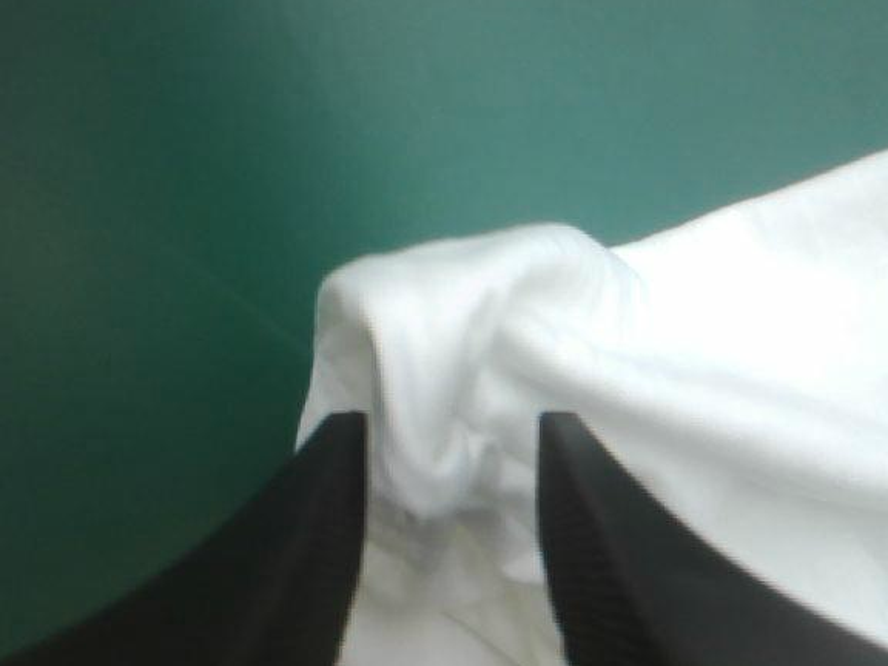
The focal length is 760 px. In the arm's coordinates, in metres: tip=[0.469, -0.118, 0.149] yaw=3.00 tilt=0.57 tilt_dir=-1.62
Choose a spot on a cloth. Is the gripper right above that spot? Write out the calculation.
Cloth: at (753, 353)
Spot straight below the gripper: (472, 454)
Offset right in the image ≈ 0.064 m
Offset up in the image ≈ 0.020 m
Image right, in the arm's axes = (cos(yaw), sin(yaw)) = (cos(3.00), sin(3.00)) = (-0.990, 0.141)
Image up, in the arm's axes = (-sin(yaw), cos(yaw)) = (-0.141, -0.990)
Move = offset right × image right + offset up × image up = 0.064 × (-0.990, 0.141) + 0.020 × (-0.141, -0.990) = (-0.066, -0.011) m
New position = tip + move = (0.469, -0.118) + (-0.066, -0.011) = (0.403, -0.129) m
Length of the move = √((-0.066)² + (-0.011)²) = 0.067 m
Lined up (within 0.02 m)? 0.067 ≥ 0.02, so no
